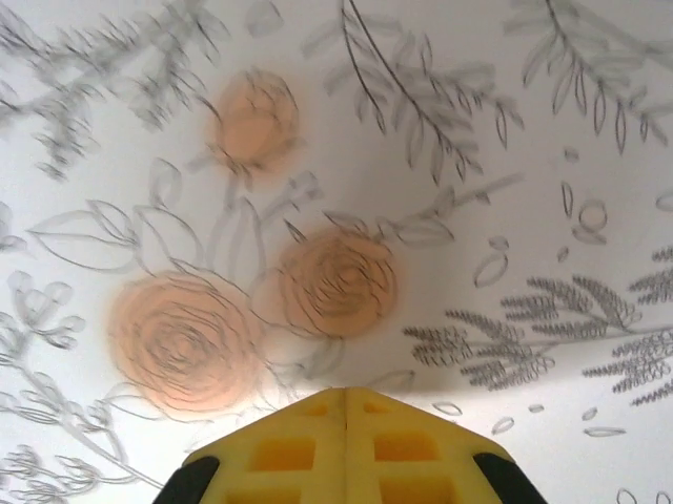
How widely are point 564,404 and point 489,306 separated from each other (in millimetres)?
32

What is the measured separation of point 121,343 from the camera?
10.2 centimetres

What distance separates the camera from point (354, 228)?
0.090 metres

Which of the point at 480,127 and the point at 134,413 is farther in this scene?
the point at 134,413

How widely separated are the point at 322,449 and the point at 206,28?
82mm

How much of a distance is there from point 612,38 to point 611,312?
56mm

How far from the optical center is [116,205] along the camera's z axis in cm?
9.3

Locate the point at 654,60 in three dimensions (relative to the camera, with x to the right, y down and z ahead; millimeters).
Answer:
(60, -36, 77)

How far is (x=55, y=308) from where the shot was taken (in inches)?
3.97

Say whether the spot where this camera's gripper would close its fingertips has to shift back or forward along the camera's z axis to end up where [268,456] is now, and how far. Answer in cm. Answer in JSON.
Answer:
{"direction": "back", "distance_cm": 2.2}

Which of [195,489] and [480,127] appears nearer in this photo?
[195,489]

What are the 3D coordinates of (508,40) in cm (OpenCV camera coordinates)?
(3.3, -4.1, 7.8)

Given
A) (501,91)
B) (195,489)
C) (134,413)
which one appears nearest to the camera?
(195,489)

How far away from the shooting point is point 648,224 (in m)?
0.085

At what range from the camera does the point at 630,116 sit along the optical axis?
80 mm

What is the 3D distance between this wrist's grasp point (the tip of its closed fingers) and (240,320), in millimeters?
32

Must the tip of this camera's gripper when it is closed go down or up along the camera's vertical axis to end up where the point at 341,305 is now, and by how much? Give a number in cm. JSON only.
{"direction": "up", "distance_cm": 2.3}

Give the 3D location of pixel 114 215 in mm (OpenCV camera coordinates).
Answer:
(-52, -8, 94)

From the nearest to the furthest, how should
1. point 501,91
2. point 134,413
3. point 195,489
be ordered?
point 195,489
point 501,91
point 134,413

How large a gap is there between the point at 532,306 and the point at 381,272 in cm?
3.5

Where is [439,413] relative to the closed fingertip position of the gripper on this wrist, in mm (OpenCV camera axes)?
(23, 4, 7)

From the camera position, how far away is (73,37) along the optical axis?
0.277ft

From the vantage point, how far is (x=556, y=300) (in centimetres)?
9.0

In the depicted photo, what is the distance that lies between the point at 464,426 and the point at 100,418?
9.5cm

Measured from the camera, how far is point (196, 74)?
8.4cm

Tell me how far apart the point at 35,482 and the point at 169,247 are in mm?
85
